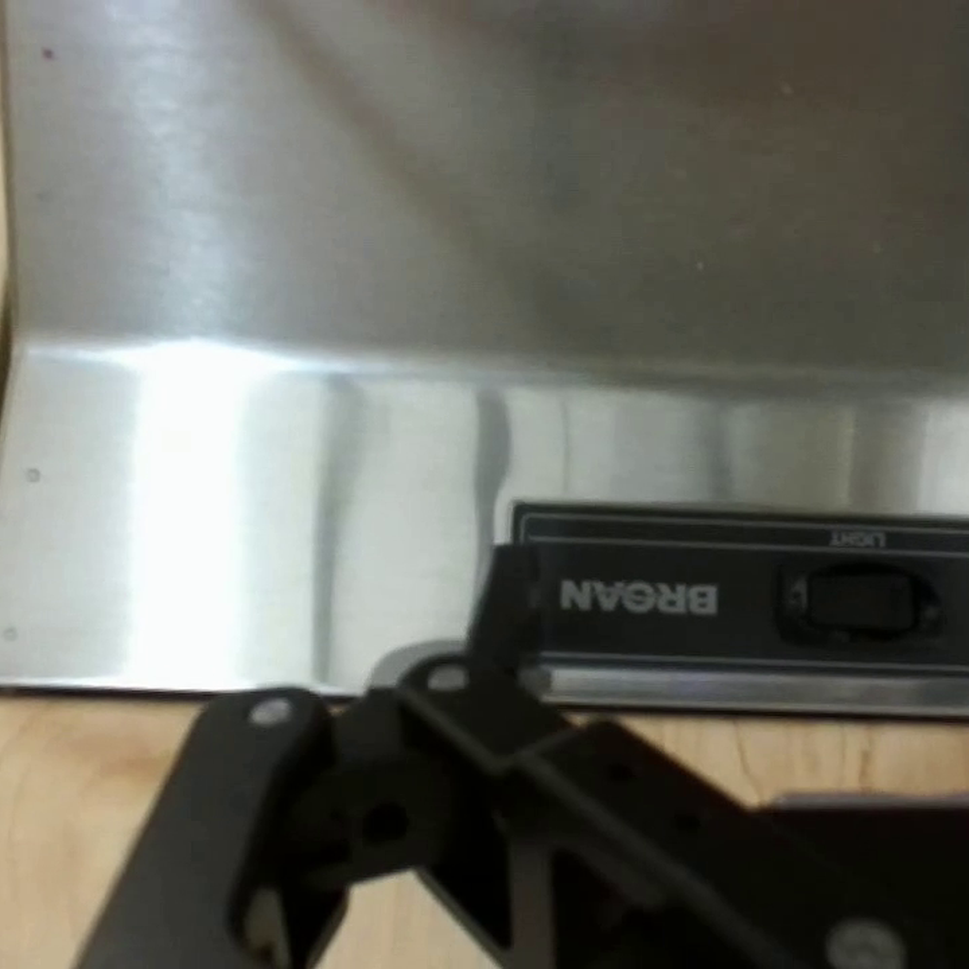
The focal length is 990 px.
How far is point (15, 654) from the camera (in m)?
0.178
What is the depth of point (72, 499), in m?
0.183
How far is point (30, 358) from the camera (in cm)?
18.7
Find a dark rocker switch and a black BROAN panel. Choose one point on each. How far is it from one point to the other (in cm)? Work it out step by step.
Dark rocker switch: at (863, 602), depth ≈ 18.4 cm
Black BROAN panel: at (642, 646), depth ≈ 18.2 cm
Difference in the image plane ≈ 4.2 cm
Depth difference = 18.4 - 18.2 = 0.2 cm
Total distance = √(difference in the image plane² + depth difference²) = √(4.2² + 0.2²) = 4.2 cm
